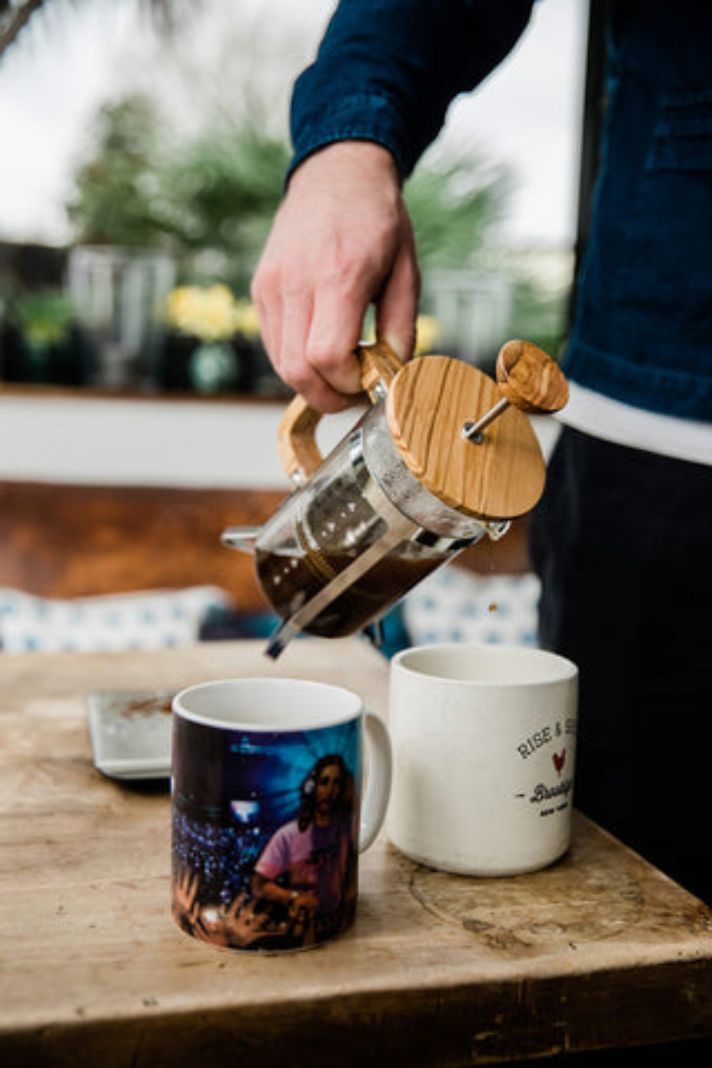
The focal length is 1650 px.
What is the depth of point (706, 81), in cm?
95.4
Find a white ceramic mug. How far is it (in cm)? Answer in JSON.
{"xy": [481, 757], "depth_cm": 75.6}
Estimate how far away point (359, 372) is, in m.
0.832
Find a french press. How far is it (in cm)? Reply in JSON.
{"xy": [401, 483], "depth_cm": 75.0}
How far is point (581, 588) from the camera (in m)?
1.024
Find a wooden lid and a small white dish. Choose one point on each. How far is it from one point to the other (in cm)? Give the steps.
Wooden lid: at (455, 455), depth: about 72.7 cm
Small white dish: at (130, 733), depth: about 92.3 cm
Gap in the image plane: about 22.4 cm
Depth gap = 92.3 - 72.7 = 19.6 cm
Distance = sqrt(gap in the image plane^2 + depth gap^2) = sqrt(22.4^2 + 19.6^2) = 29.8 cm
